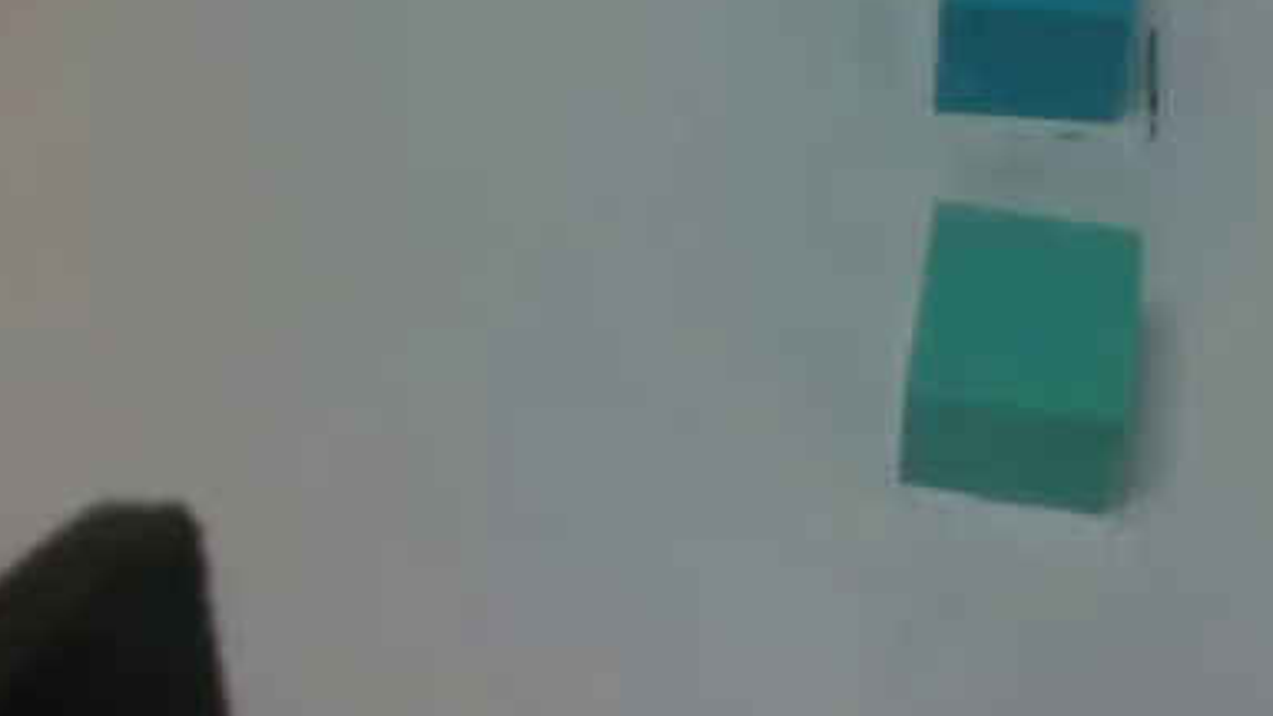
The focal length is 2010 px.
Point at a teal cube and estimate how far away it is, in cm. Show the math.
Pixel: (1026, 336)
Endpoints: (1006, 497), (1045, 218)
Span in the image = sqrt((1045 - 1006)**2 + (497 - 218)**2) = 282 px
Physical span ~ 5.3 cm
Depth = focal length * physical span / span in the image = 2010 * 5.3 / 282 = 37.8 cm
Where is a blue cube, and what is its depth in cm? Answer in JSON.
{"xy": [1035, 44], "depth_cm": 42.3}
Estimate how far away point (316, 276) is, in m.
0.412
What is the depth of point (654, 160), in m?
0.431
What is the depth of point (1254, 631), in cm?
37.0
